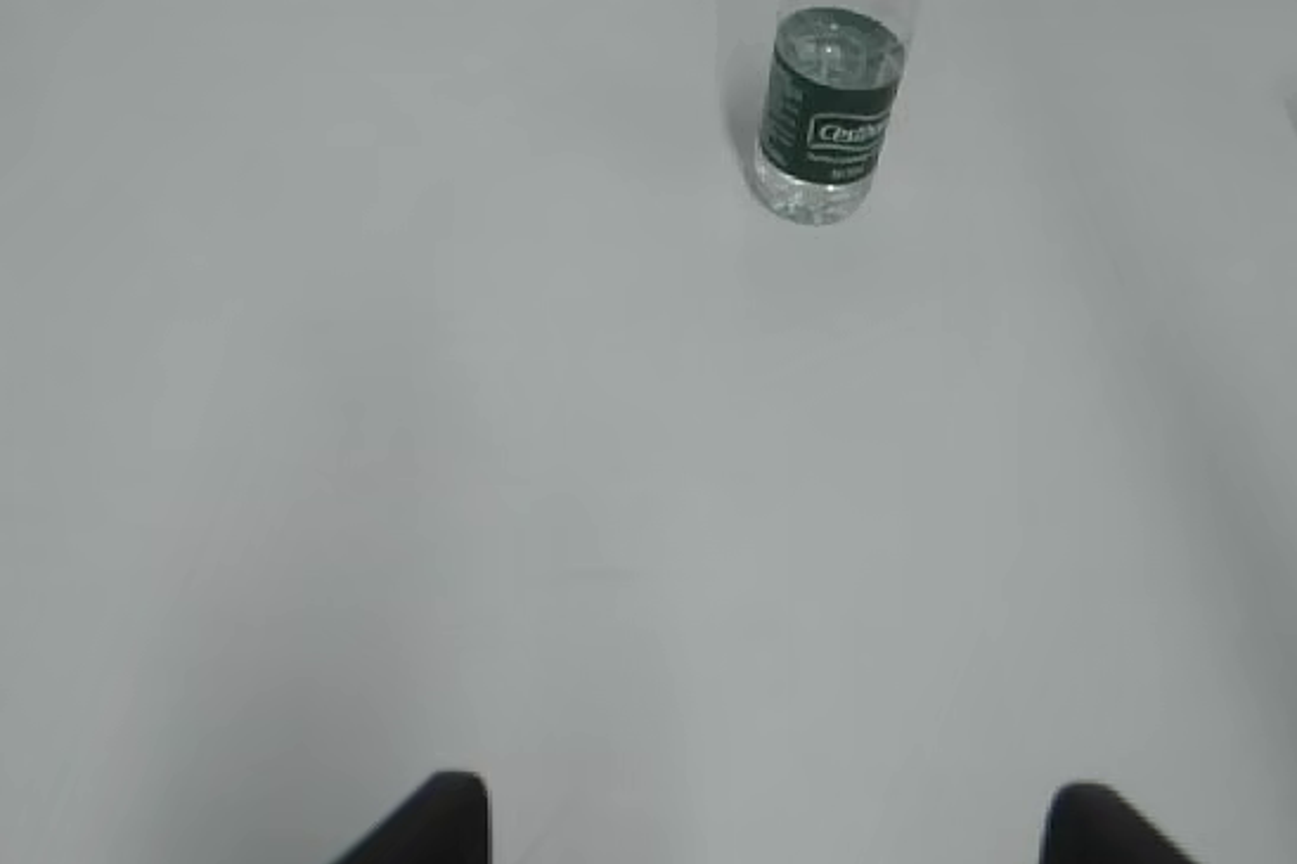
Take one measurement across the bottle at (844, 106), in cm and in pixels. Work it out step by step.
Actual size ~ 5.4 cm
Edges: (771, 90), (889, 116)
Apparent size = sqrt((889 - 771)**2 + (116 - 90)**2) = 121 px
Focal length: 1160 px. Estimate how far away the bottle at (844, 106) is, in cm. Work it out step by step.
Distance = focal length * actual size / apparent size = 1160 * 5.4 / 121 = 51.8 cm
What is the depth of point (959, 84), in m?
0.64
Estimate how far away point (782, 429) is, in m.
0.49
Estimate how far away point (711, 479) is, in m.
0.47
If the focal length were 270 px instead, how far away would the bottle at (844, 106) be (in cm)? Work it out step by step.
Distance = focal length * actual size / apparent size = 270 * 5.4 / 121 = 12.0 cm
